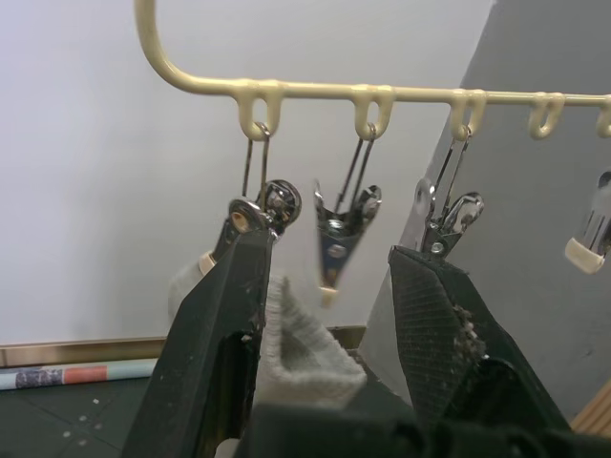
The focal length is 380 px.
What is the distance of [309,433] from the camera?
0.149 feet

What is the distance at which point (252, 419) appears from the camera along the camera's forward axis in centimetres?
4.8

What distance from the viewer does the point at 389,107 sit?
0.201 metres

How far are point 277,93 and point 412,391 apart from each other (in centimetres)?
13.9

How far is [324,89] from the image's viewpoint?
18.3cm

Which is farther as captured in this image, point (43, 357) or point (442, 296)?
point (43, 357)

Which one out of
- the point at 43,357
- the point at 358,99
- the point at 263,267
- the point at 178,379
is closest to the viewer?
the point at 178,379

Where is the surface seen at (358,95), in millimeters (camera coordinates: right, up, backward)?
(26, 67, -188)

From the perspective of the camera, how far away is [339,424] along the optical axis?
1.84 inches

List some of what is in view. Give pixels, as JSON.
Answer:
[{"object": "clips", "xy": [338, 235]}]

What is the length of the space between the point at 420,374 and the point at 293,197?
0.361 feet

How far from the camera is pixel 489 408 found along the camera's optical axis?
6.4cm

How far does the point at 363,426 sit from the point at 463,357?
2.8 centimetres

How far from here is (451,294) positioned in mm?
75

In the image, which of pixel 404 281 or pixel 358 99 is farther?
pixel 358 99

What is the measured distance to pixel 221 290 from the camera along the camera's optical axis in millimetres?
73

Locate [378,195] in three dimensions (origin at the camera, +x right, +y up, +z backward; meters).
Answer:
(0.036, 0.018, -0.193)

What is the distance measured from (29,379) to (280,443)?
1127 millimetres
